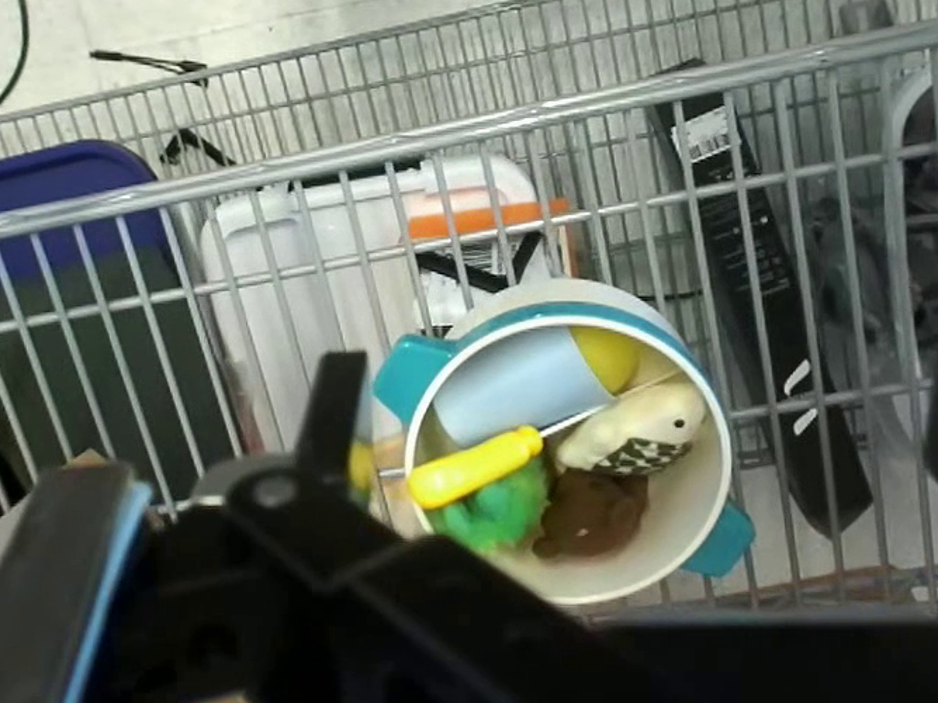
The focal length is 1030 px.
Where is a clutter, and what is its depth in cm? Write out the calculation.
Location: (598, 504)
Opposite edges: (544, 511), (639, 521)
Span in the image = √((639 − 544)² + (521 − 511)²) = 96 px
Real span ≈ 3.9 cm
Depth = focal length × real span / span in the image = 1030 × 3.9 / 96 = 41.8 cm
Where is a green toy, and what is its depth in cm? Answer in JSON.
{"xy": [485, 520], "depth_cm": 41.8}
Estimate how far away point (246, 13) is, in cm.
113.9
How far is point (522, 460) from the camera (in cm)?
40.7
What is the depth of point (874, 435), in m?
0.950
